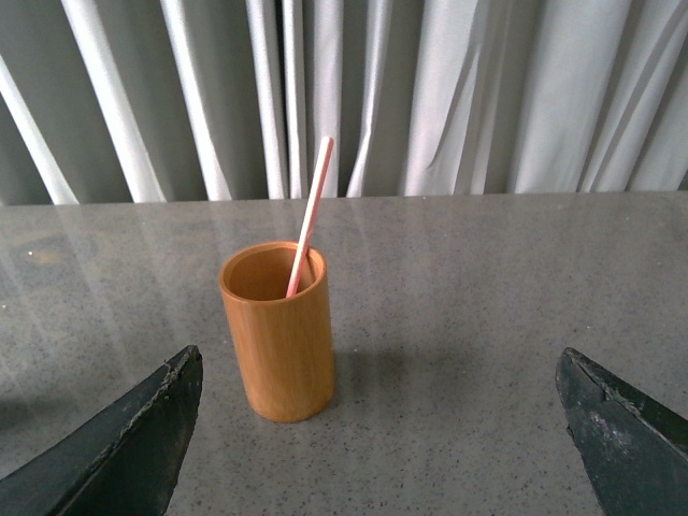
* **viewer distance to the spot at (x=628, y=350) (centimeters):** 41.5
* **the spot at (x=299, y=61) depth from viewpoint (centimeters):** 58.9
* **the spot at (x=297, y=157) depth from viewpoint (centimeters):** 67.3
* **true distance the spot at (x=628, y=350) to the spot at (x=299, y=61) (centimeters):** 52.8
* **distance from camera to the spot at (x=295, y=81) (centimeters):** 60.0
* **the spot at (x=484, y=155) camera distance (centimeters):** 67.4
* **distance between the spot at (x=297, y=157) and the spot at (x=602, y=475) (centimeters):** 63.6
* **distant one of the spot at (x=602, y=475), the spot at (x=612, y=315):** spot at (x=612, y=315)
